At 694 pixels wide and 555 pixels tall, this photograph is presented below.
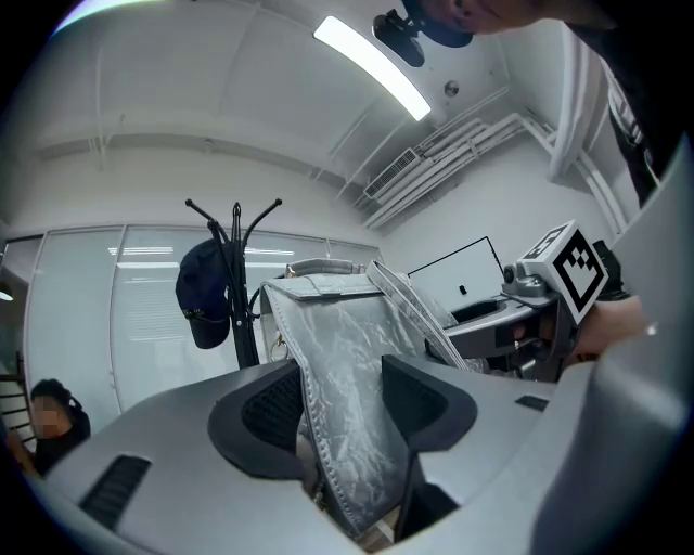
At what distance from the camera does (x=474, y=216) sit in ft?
5.350

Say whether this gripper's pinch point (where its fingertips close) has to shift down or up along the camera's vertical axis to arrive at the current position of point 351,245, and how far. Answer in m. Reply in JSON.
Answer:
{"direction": "up", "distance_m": 0.479}

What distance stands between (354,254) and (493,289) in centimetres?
173.8

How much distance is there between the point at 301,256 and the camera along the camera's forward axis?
1548 mm

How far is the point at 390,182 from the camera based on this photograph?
187.3cm

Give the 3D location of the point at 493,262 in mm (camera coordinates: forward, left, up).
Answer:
(1481, -1677, 179)

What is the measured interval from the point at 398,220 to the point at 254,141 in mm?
2149

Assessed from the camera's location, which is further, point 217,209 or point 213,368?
point 217,209

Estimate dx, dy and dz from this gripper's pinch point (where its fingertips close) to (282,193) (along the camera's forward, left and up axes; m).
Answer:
(1.508, 0.710, 0.995)

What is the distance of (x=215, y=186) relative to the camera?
115.1cm

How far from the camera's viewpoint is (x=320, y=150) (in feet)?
5.292

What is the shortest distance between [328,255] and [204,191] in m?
1.368

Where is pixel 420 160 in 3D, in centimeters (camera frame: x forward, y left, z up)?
(158.5, -87.1, 139.0)

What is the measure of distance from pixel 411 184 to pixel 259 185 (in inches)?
69.08

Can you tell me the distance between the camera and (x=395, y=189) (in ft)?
6.302

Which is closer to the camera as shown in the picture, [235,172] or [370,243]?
[235,172]

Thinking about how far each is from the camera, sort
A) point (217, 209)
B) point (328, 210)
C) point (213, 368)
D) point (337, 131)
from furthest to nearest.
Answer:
point (328, 210)
point (337, 131)
point (217, 209)
point (213, 368)

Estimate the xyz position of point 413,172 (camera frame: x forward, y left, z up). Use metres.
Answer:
(1.694, -0.816, 1.282)

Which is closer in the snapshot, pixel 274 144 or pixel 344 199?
pixel 274 144

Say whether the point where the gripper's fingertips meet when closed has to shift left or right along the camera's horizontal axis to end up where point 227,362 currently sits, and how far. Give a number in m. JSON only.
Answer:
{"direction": "left", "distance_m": 0.846}

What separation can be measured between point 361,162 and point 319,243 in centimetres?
128.3

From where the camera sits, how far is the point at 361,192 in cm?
243.8

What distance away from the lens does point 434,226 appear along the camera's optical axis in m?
2.009

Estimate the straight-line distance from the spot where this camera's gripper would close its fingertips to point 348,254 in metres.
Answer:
1.905

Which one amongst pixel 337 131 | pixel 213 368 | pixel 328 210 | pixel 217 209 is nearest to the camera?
pixel 213 368

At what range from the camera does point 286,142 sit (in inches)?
55.18

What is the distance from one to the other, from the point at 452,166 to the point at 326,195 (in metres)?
1.618
